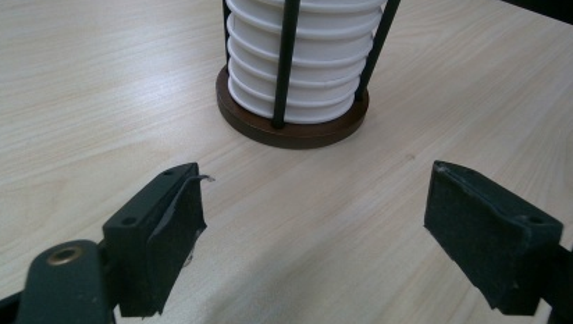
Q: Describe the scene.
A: A stack of white, ridged items stands in a holder with black rods and a round dark brown base on a light wood-grain surface. Two black gripper jaws are open in the foreground, with clear surface between them.
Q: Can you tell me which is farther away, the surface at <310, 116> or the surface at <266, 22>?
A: the surface at <310, 116>
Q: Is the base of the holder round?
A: Yes, the base is round.
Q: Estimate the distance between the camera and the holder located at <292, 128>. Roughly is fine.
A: 18 centimetres
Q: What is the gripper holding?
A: The gripper is not holding anything.
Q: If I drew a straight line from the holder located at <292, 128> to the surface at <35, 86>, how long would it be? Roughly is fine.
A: 18 centimetres
